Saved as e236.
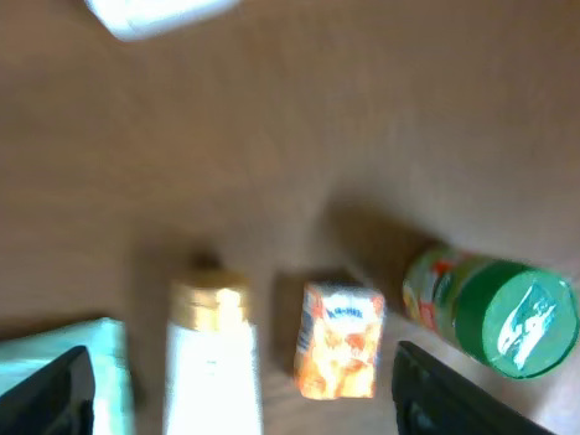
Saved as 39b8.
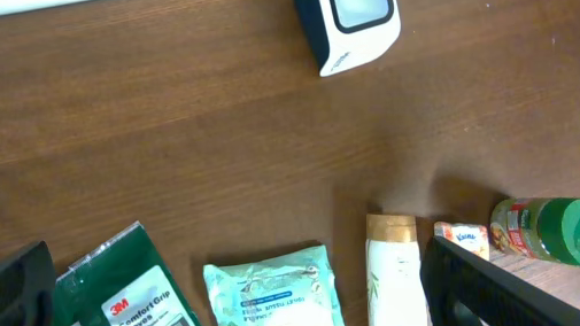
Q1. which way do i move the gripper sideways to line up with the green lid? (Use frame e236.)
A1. right

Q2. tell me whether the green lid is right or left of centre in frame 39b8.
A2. right

